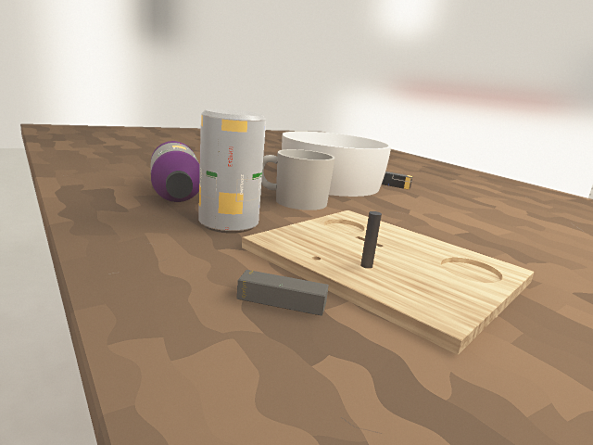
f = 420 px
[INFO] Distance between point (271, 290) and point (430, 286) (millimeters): 132 mm
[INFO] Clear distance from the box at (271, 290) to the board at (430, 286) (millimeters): 18 mm
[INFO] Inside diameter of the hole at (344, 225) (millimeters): 46 mm
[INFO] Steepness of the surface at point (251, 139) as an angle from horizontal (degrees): 90°
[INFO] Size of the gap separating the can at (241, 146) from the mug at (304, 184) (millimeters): 72 mm
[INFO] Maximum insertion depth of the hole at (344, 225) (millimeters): 5 mm
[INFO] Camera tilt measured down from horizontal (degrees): 19°
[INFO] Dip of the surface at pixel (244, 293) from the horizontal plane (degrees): 90°
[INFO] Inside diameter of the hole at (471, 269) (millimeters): 53 mm
